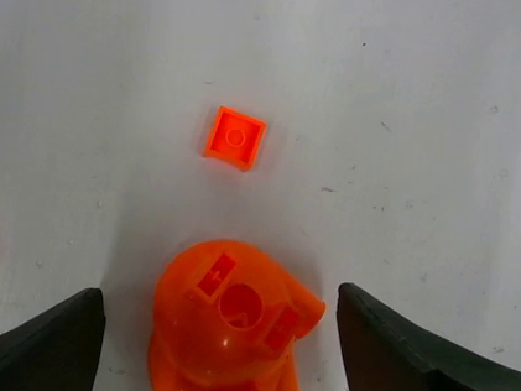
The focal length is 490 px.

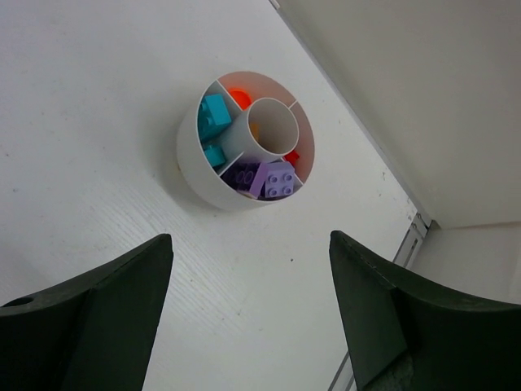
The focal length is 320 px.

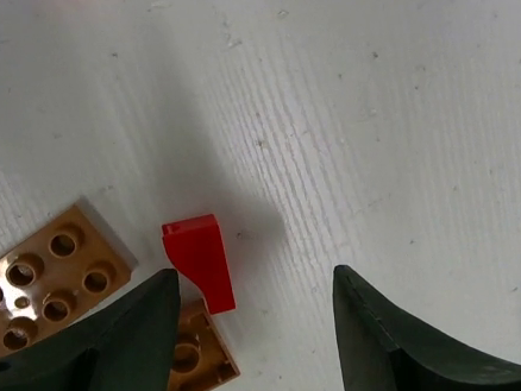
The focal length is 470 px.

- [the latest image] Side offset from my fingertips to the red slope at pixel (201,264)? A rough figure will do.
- 2 cm to the left
